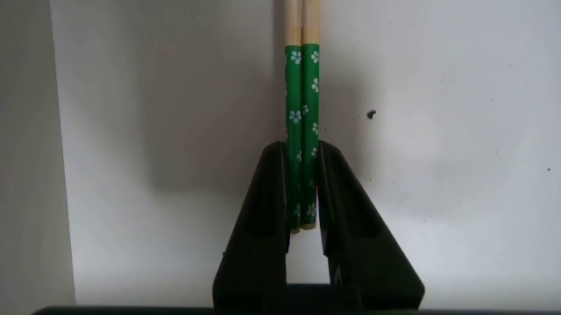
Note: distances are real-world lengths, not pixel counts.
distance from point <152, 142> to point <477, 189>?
The distance is about 170 millimetres.
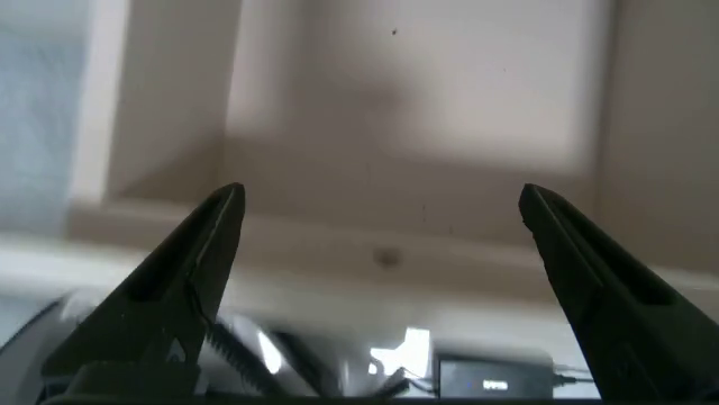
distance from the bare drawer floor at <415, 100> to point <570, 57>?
The distance is about 146 millimetres.
